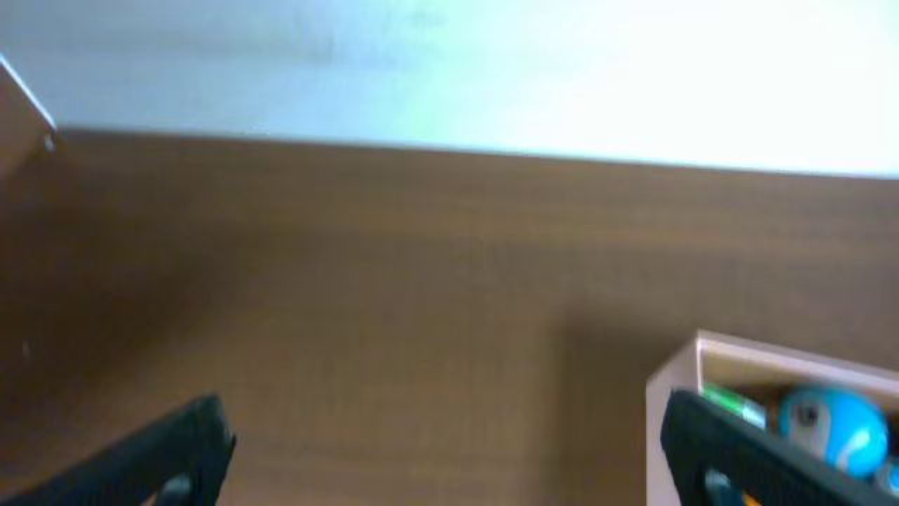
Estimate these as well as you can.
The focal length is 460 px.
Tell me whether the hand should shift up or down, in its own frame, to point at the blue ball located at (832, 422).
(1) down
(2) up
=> (1) down
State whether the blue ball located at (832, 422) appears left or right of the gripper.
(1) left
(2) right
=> (2) right
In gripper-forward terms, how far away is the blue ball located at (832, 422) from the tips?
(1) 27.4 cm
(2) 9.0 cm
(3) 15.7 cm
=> (3) 15.7 cm
